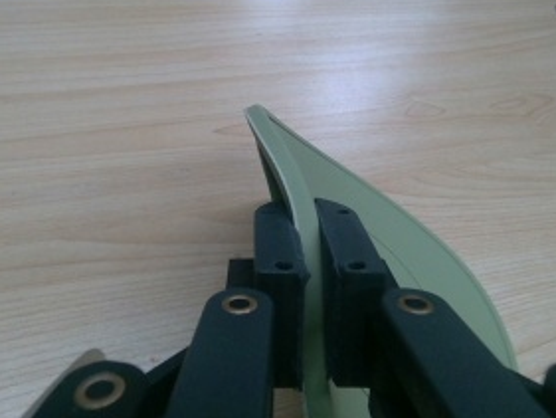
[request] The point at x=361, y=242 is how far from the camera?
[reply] 9.0cm
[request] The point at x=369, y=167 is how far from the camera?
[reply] 24.8cm
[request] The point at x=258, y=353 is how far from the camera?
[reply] 6.1cm
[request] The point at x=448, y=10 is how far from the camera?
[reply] 38.6cm
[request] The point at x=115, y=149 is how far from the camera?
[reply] 22.2cm
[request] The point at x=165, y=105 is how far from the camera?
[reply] 24.8cm
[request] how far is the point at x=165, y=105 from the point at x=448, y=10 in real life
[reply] 28.1cm
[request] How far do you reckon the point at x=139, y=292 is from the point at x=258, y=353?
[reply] 13.0cm
